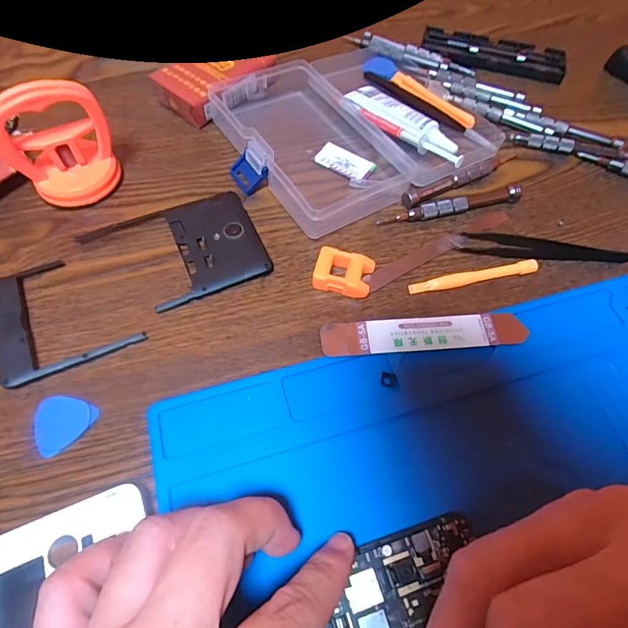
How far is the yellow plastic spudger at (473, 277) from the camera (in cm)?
26.0
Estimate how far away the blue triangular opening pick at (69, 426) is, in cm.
21.0
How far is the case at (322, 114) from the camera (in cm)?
31.6
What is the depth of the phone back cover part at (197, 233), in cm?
26.2
